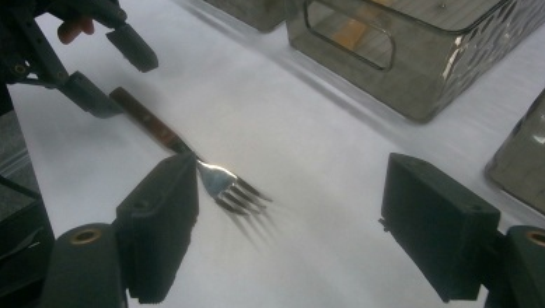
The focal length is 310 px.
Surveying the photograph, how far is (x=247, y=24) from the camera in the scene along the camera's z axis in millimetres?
324

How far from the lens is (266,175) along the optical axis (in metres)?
0.217

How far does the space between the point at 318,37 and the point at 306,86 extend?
40 millimetres

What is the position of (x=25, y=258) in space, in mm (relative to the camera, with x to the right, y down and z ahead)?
(-251, 106, 299)

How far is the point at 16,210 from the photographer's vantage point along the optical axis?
1.047 metres

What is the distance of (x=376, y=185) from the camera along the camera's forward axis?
0.202 metres

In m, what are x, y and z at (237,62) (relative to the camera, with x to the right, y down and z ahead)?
(-0.034, -0.088, 0.292)

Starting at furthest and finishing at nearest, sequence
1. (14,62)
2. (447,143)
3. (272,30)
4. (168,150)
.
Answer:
(272,30), (168,150), (447,143), (14,62)

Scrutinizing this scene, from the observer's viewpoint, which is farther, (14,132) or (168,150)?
(14,132)

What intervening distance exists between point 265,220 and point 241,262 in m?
0.030

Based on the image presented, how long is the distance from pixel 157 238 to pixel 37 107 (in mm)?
324

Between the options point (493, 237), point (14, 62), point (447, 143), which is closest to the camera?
point (493, 237)

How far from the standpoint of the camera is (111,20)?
22.7 centimetres

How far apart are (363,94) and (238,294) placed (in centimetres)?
17.4

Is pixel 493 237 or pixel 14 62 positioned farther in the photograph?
pixel 14 62

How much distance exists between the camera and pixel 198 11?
354 millimetres

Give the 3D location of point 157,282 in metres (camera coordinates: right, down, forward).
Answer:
(-0.026, 0.030, 0.069)

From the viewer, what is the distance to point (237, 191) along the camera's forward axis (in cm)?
21.2

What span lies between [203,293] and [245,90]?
0.546 ft

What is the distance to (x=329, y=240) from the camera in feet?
0.610

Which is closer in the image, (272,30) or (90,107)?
(90,107)

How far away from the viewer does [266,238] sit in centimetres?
19.2

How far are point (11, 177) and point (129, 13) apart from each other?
1.141 m
